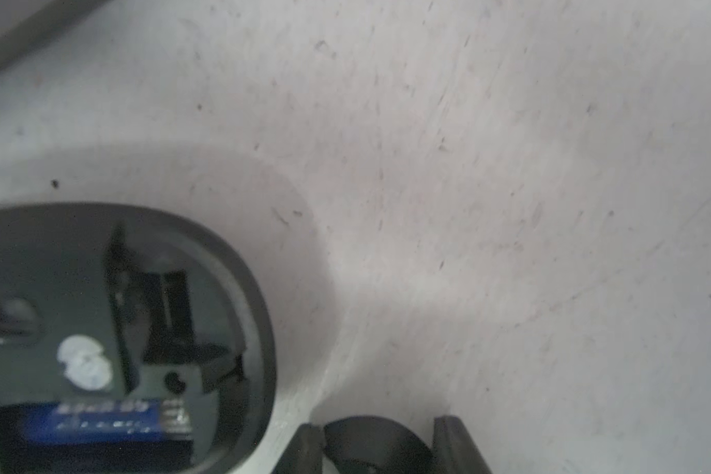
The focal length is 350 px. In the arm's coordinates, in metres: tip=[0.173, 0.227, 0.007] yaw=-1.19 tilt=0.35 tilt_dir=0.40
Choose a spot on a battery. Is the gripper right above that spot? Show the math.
Battery: pixel (99, 422)
Where the gripper would land: (341, 429)
Gap right in the picture ~ -0.056 m
Gap up in the picture ~ 0.012 m
Picture right, in the arm's axes = (cos(yaw), sin(yaw)) = (cos(-1.19), sin(-1.19)) = (0.372, -0.928)
Picture up, in the arm's axes = (-sin(yaw), cos(yaw)) = (0.928, 0.372)
Move = gap right * picture right + gap up * picture up = -0.056 * (0.372, -0.928) + 0.012 * (0.928, 0.372) = (-0.010, 0.056) m
Target = tip + move = (0.173, 0.227) + (-0.010, 0.056) = (0.163, 0.283) m
Length of the move = sqrt((-0.010)**2 + 0.056**2) = 0.057 m
Lined up (within 0.02 m)? 0.057 >= 0.02, so no
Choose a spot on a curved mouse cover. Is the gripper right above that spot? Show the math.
Curved mouse cover: pixel (371, 460)
Where the gripper would land: (341, 429)
Gap right in the picture ~ 0.008 m
Gap up in the picture ~ -0.002 m
Picture right, in the arm's axes = (cos(yaw), sin(yaw)) = (cos(-1.19), sin(-1.19)) = (0.372, -0.928)
Picture up, in the arm's axes = (-sin(yaw), cos(yaw)) = (0.928, 0.372)
Move = gap right * picture right + gap up * picture up = 0.008 * (0.372, -0.928) + (-0.002) * (0.928, 0.372) = (0.001, -0.008) m
Target = tip + move = (0.173, 0.227) + (0.001, -0.008) = (0.174, 0.219) m
Length of the move = sqrt(0.001**2 + (-0.008)**2) = 0.008 m
Lined up (within 0.02 m)? 0.008 < 0.02, so yes
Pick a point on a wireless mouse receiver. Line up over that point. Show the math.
Wireless mouse receiver: pixel (174, 300)
Where the gripper would land: (341, 429)
Gap right in the picture ~ -0.036 m
Gap up in the picture ~ 0.038 m
Picture right, in the arm's axes = (cos(yaw), sin(yaw)) = (cos(-1.19), sin(-1.19)) = (0.372, -0.928)
Picture up, in the arm's axes = (-sin(yaw), cos(yaw)) = (0.928, 0.372)
Move = gap right * picture right + gap up * picture up = -0.036 * (0.372, -0.928) + 0.038 * (0.928, 0.372) = (0.022, 0.048) m
Target = tip + move = (0.173, 0.227) + (0.022, 0.048) = (0.195, 0.275) m
Length of the move = sqrt(0.022**2 + 0.048**2) = 0.053 m
Lined up before moving (within 0.02 m)? 0.053 >= 0.02, so no
